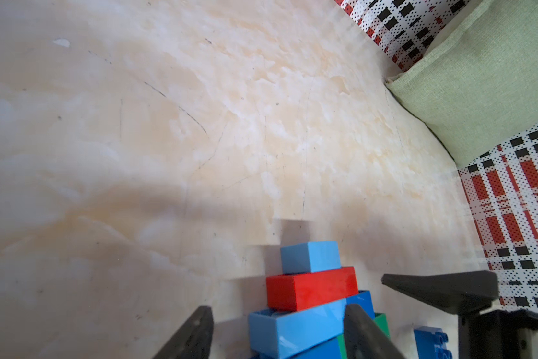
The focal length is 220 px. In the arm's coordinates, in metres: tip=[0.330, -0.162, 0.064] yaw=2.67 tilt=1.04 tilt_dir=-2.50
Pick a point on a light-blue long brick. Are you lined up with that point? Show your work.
Light-blue long brick: pixel (296, 329)
Where the gripper would land if it went straight down: (224, 310)
Offset right in the image ≈ 0.033 m
Offset up in the image ≈ -0.009 m
Image right, in the arm's axes = (cos(yaw), sin(yaw)) = (cos(2.67), sin(2.67)) = (-0.891, 0.454)
Image up, in the arm's axes = (-sin(yaw), cos(yaw)) = (-0.454, -0.891)
Move = offset right × image right + offset up × image up = 0.033 × (-0.891, 0.454) + (-0.009) × (-0.454, -0.891) = (-0.025, 0.023) m
Target = tip + move = (0.330, -0.162) + (-0.025, 0.023) = (0.305, -0.139) m
Length of the move = √((-0.025)² + 0.023²) = 0.034 m
Lined up (within 0.02 m)? 0.034 ≥ 0.02, so no
